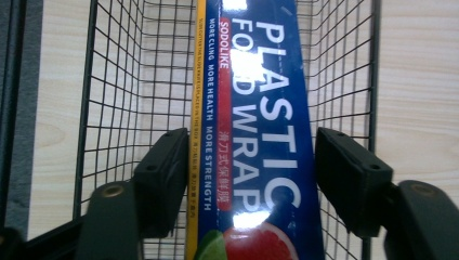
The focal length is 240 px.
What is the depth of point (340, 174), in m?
0.077
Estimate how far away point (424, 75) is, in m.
0.208
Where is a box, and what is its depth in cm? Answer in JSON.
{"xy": [253, 215], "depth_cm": 7.1}
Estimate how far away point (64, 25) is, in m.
0.189
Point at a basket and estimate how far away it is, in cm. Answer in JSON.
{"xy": [135, 105], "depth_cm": 19.0}
